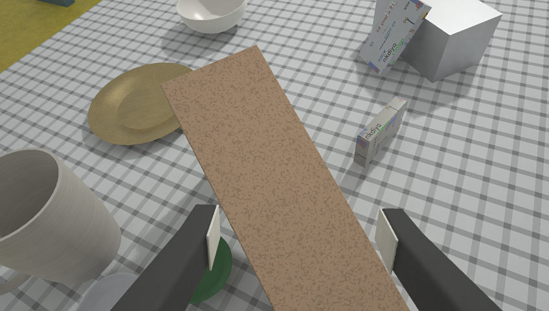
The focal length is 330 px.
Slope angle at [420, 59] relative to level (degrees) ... 90
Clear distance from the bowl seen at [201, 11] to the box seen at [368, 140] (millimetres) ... 291
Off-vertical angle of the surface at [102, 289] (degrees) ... 42
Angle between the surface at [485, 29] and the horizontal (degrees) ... 90
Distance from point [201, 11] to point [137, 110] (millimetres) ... 237
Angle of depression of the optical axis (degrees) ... 53
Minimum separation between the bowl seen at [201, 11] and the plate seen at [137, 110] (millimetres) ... 72
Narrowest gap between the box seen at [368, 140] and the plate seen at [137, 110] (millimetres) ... 211
